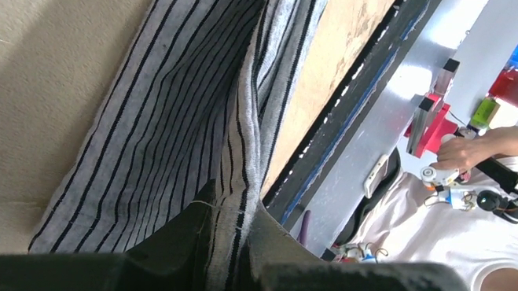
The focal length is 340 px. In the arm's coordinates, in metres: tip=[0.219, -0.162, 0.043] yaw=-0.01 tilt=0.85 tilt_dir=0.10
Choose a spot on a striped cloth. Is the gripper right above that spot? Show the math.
Striped cloth: pixel (185, 130)
Spot straight below the gripper: (204, 166)
Error right in the image: about -0.001 m
Error up in the image: about 0.019 m
Image right, in the arm's axes = (cos(yaw), sin(yaw)) = (cos(-0.01), sin(-0.01)) = (1.000, -0.010)
Image up, in the arm's axes = (-sin(yaw), cos(yaw)) = (0.010, 1.000)
Move = error right * image right + error up * image up = -0.001 * (1.000, -0.010) + 0.019 * (0.010, 1.000) = (-0.001, 0.019) m
New position = tip + move = (0.219, -0.162) + (-0.001, 0.019) = (0.218, -0.143) m
Distance to move = sqrt((-0.001)^2 + 0.019^2) = 0.019 m
Lined up (within 0.02 m)? 0.019 < 0.02, so yes
